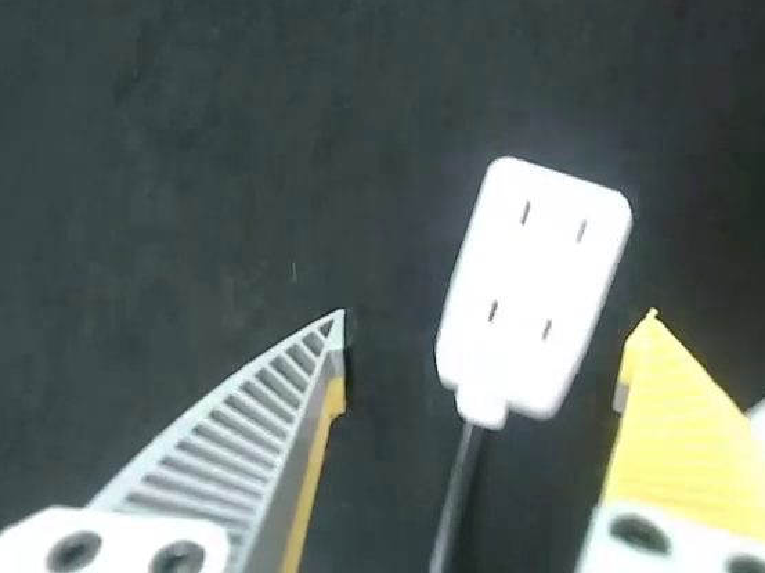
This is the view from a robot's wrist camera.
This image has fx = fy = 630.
I'm curious how long the white outlet socket located at (534, 281) is.
Options: 0.115m | 0.228m | 0.451m | 0.058m
0.058m
Does the width of the white outlet socket located at (534, 281) exceed 0.07m?
Options: No | Yes
No
The white outlet socket located at (534, 281) — depth?
Options: 0.128m | 0.061m | 0.014m | 0.029m
0.128m
